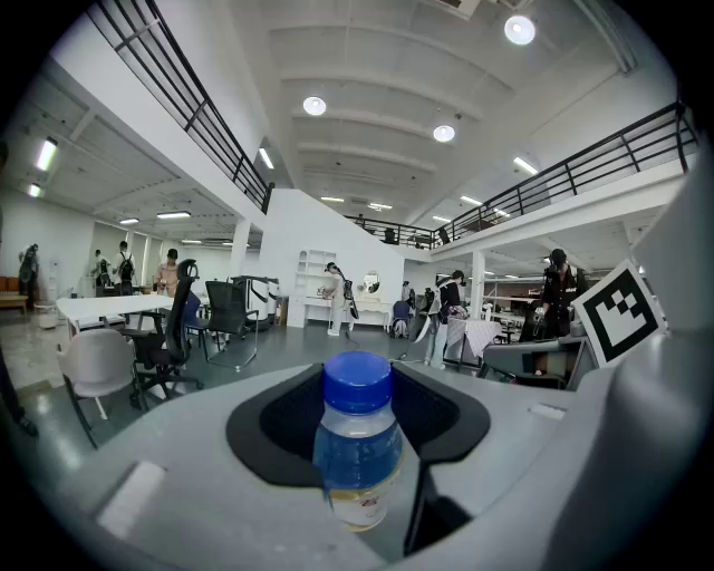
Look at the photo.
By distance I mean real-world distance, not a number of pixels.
How much is the distance from the spot at pixel (435, 183) to the spot at pixel (446, 187)? Round it. Reply in plain English. The spot at pixel (435, 183) and the spot at pixel (446, 187) are 0.7 m apart.
Is the spot at pixel (320, 142) more in the foreground than the spot at pixel (435, 183)? Return a boolean. True
how far away is the spot at pixel (413, 171) from the camera in this shot
Round it. Reply in plain English. The camera is separated from the spot at pixel (413, 171) by 6.1 m.
Estimate, in the real 3D scene, the distance from the spot at pixel (384, 127) to the spot at pixel (320, 142). Round it. Reply in plain English. Straight-line distance, the spot at pixel (384, 127) to the spot at pixel (320, 142): 2.3 m.
Work out how far the spot at pixel (384, 127) is from the camera's viewpoint. Round it. Reply in plain English. The camera is separated from the spot at pixel (384, 127) by 4.3 m.
From the camera, how far is the spot at pixel (455, 178)? Round it. Reply in plain English. The picture puts the spot at pixel (455, 178) at a depth of 5.2 m.
what depth is the spot at pixel (446, 187) at
Round it. Reply in plain English. The spot at pixel (446, 187) sits 5.8 m from the camera.
What's the distance from my viewpoint to the spot at pixel (374, 252)? Round it. Reply in plain English. The spot at pixel (374, 252) has a depth from the camera of 4.6 m.
